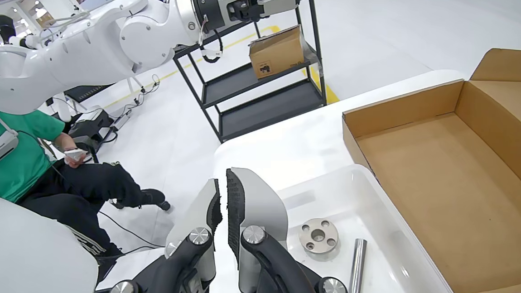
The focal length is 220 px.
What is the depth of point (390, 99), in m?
0.37
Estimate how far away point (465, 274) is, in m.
0.24
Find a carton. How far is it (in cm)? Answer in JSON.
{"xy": [279, 51], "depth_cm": 114.9}
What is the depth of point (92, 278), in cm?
33.6
